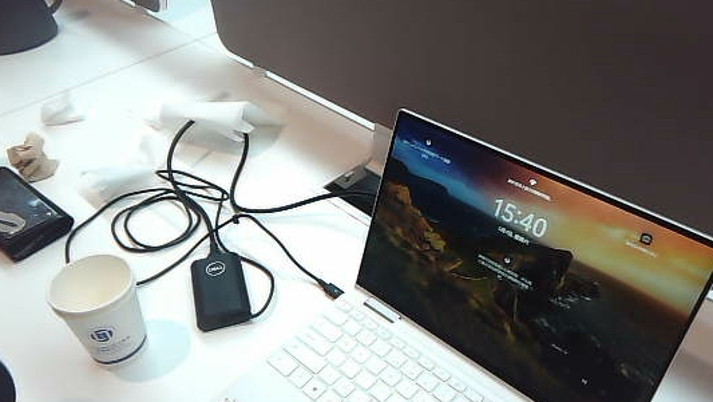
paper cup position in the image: (99, 306)
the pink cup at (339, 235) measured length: Can't see any pink cup.
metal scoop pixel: Not in view.
